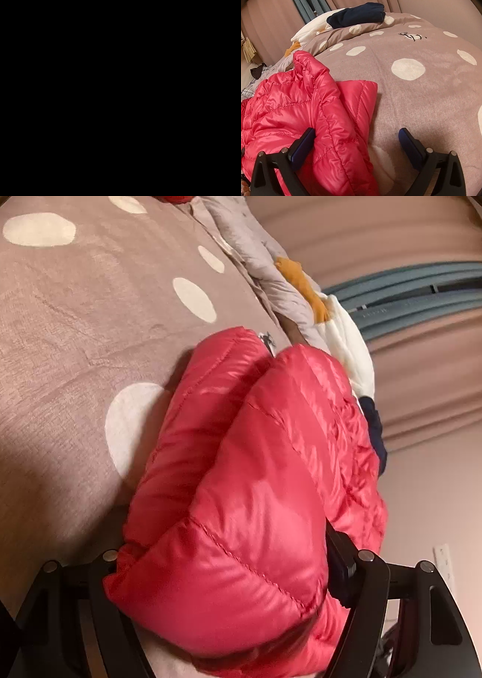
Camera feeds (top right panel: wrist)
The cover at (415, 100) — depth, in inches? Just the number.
4.6
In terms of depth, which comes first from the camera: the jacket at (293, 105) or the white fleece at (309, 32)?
jacket
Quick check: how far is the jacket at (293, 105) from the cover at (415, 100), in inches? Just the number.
6.4
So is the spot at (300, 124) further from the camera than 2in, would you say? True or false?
true
